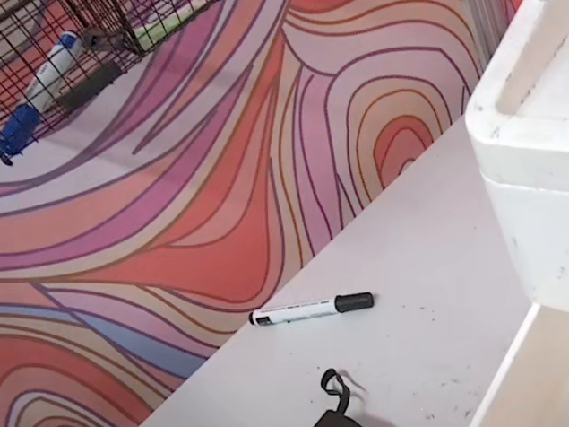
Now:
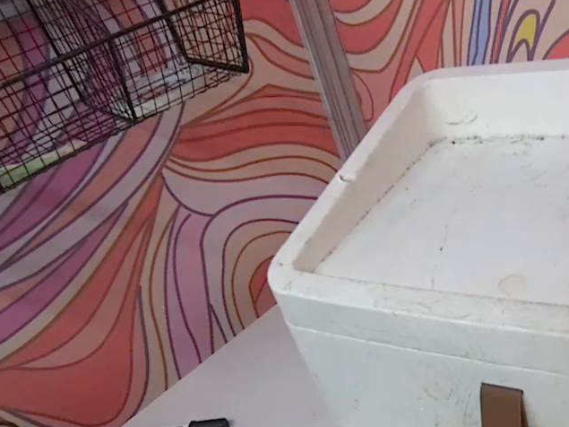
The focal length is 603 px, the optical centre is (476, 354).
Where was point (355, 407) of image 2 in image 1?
[559, 276]
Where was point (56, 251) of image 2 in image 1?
[191, 122]
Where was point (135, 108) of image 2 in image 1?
out of view
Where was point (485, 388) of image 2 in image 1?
out of view
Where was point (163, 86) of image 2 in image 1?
out of view
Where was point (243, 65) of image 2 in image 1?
out of view
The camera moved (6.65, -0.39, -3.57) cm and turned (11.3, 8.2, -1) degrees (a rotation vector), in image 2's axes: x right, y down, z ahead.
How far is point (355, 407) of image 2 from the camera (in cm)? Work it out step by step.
In image 1: (559, 276)
Lens distortion: small
With the camera's turn undone = (559, 276) rotated by (-11.3, -8.2, 1) degrees = (472, 396)
Parallax in x = 472 − 355 = 117 px
Pixels from centre = 472 − 476 = -4 px
Depth = (focal length × move right − pixels from centre × move ahead) ÷ parallax = (603 × 6.65 − (-4) × (-3.57)) ÷ 117 = (4009.95 − 14.28) ÷ 117 = 3995.67 ÷ 117 = 34.2 cm
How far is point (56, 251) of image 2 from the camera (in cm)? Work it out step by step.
In image 1: (191, 122)
Lens distortion: small, but non-square pixels can throw off triangulation
Estimated depth ≈ 63.7 cm
